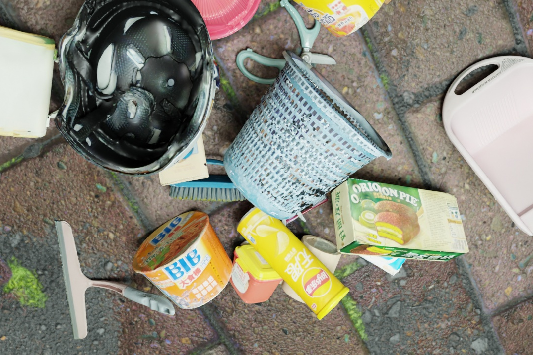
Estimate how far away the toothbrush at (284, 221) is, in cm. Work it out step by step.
Edge pixels: (240, 244), (327, 198)
Actual size across the line of sight: about 18.5 cm
Apparent size = sqrt((327 - 240)^2 + (244 - 198)^2) = 98 px
Focal length: about 460 px
Distance = focal length * actual size / apparent size = 460 * 18.5 / 98 = 86.8 cm
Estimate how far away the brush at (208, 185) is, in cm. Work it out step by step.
Edge pixels: (169, 195), (245, 197)
Actual size across the line of sight: about 13.1 cm
Apparent size = sqrt((245 - 169)^2 + (197 - 195)^2) = 76 px
Distance = focal length * actual size / apparent size = 460 * 13.1 / 76 = 79.3 cm
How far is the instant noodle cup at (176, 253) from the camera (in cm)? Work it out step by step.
Edge pixels: (207, 214), (145, 277)
Actual size across the line of sight: about 15.3 cm
Apparent size = sqrt((207 - 145)^2 + (277 - 214)^2) = 88 px
Distance = focal length * actual size / apparent size = 460 * 15.3 / 88 = 80.0 cm
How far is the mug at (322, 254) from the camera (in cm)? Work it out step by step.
Edge pixels: (323, 238), (297, 301)
Actual size across the line of sight: about 12.8 cm
Apparent size = sqrt((323 - 297)^2 + (301 - 238)^2) = 68 px
Distance = focal length * actual size / apparent size = 460 * 12.8 / 68 = 86.6 cm
